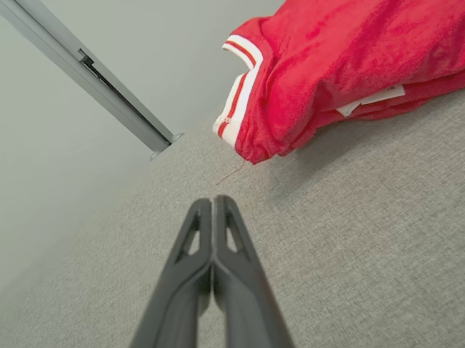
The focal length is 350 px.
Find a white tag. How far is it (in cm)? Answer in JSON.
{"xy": [396, 91], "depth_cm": 21.2}
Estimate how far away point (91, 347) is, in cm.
27.2
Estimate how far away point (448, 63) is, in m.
0.192
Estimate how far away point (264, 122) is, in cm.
21.5
